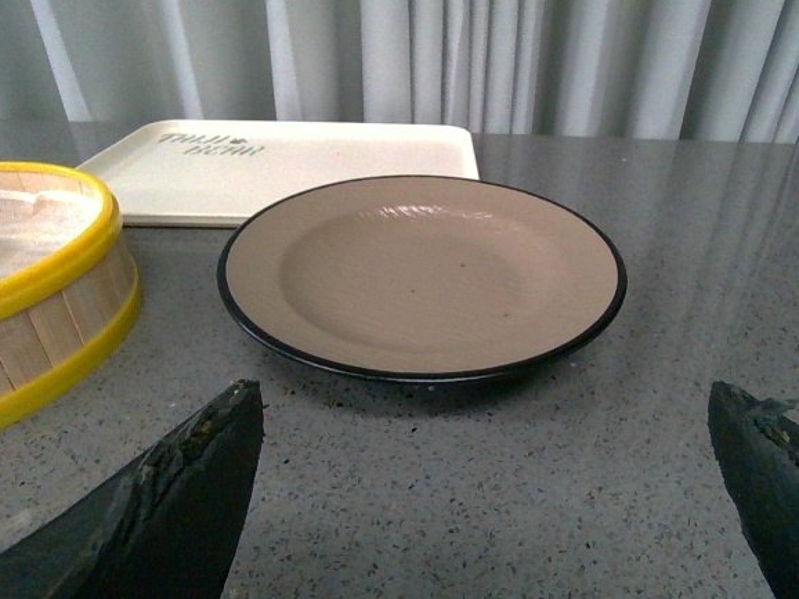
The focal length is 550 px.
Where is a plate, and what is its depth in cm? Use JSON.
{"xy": [422, 274], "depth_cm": 34.1}
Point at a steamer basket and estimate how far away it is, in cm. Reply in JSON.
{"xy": [49, 295], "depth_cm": 25.8}
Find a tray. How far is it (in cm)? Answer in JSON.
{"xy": [284, 163], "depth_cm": 58.9}
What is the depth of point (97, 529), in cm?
6.4
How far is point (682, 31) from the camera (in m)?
0.629
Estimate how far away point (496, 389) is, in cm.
28.6
